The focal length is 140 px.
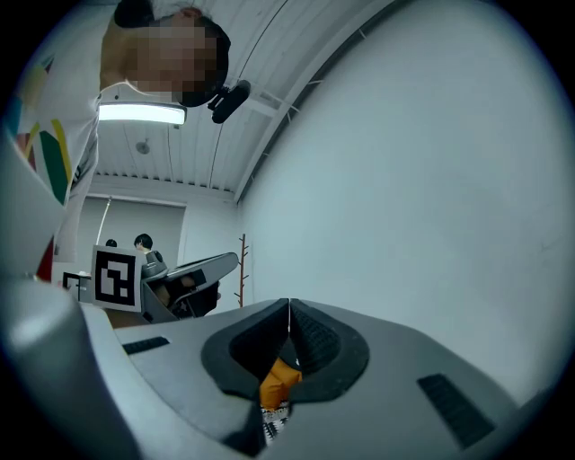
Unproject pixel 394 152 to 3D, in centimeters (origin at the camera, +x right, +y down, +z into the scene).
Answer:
(46.5, -33.9, 45.6)

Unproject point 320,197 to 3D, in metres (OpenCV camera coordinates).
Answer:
(0.202, -0.208, 0.842)

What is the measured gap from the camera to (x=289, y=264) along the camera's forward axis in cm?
105.4

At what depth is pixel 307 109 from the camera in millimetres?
1040

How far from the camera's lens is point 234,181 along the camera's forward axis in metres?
2.410

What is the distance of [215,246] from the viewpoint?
7.181ft

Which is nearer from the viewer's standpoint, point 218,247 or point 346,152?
point 346,152

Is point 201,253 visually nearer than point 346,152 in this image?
No

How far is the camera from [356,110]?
612mm

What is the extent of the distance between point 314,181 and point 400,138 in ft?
1.892

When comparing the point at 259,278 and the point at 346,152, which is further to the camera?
the point at 259,278

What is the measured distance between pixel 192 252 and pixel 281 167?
1.944 metres

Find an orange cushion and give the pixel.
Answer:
[282, 378]

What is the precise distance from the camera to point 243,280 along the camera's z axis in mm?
1943

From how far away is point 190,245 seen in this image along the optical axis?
6.521 ft

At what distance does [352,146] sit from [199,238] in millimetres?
2479

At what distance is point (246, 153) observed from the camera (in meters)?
1.848

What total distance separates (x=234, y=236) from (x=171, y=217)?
1257mm
